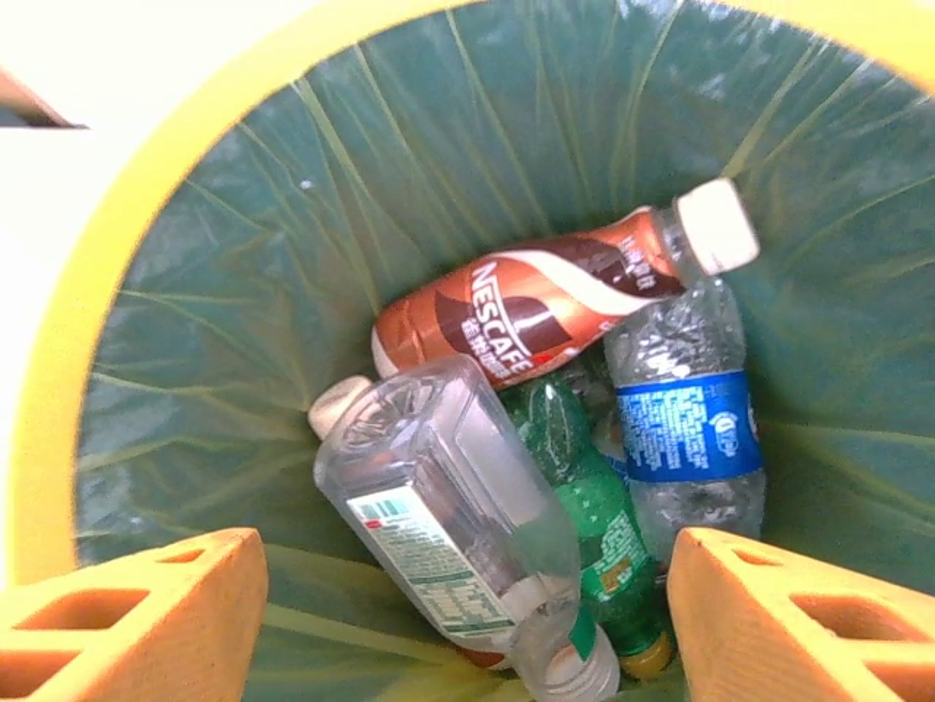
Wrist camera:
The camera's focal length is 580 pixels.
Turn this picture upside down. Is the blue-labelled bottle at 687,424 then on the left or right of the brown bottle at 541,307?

Left

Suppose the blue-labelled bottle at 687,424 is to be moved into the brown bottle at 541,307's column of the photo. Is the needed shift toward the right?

No

